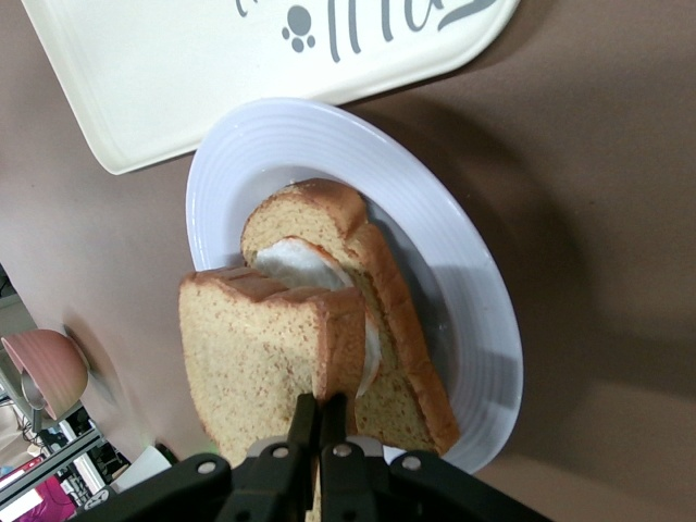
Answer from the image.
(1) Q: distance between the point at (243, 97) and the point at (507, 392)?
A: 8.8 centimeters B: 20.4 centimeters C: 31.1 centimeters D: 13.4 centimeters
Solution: B
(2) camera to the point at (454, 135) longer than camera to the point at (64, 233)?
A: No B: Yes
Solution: A
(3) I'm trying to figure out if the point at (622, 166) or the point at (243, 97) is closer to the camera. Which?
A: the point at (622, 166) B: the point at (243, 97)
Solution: A
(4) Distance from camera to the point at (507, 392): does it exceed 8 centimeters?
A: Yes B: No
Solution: A
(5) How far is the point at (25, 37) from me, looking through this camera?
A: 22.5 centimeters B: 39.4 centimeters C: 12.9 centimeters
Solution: B
